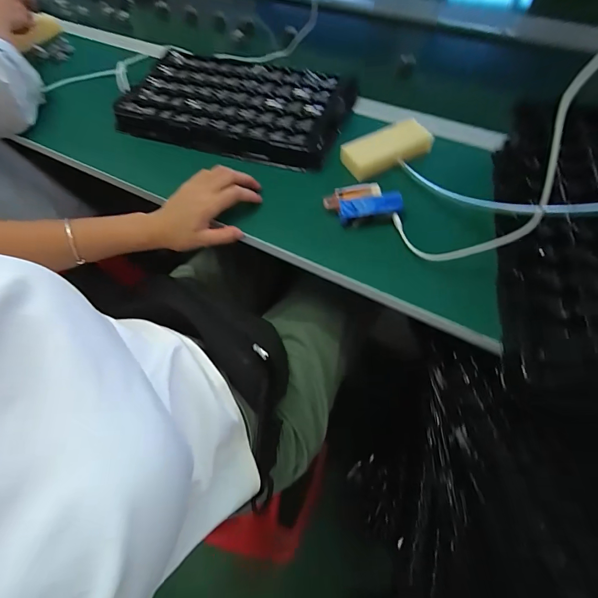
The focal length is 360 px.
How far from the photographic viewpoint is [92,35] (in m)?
0.776

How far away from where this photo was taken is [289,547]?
0.702 metres

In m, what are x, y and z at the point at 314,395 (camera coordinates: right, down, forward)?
(0.022, 0.135, 0.496)

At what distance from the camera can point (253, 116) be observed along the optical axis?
554 mm

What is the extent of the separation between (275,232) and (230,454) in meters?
0.280

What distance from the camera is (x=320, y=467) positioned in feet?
2.681

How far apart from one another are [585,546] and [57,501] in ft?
2.216

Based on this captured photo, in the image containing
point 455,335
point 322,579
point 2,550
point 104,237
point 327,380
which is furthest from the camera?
point 322,579

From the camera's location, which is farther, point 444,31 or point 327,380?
point 444,31

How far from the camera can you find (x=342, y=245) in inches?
18.09

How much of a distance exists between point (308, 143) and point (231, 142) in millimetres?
119

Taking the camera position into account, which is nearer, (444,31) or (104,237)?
(104,237)

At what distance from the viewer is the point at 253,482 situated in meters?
0.372

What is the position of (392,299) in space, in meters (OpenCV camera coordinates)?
(0.108, 0.001, 0.409)

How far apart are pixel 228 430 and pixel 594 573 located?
0.577 m

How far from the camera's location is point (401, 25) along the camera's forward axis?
0.730 meters

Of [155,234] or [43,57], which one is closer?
[155,234]

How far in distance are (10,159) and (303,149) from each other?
0.577 m

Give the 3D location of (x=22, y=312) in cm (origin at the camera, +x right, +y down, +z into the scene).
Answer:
(-16.6, 0.8, 21.4)

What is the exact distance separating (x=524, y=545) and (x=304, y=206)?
619 mm

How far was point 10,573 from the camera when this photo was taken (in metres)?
0.144

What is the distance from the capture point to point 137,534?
0.627ft

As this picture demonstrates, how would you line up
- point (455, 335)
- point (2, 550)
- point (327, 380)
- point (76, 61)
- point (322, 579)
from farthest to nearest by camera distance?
1. point (76, 61)
2. point (322, 579)
3. point (327, 380)
4. point (455, 335)
5. point (2, 550)
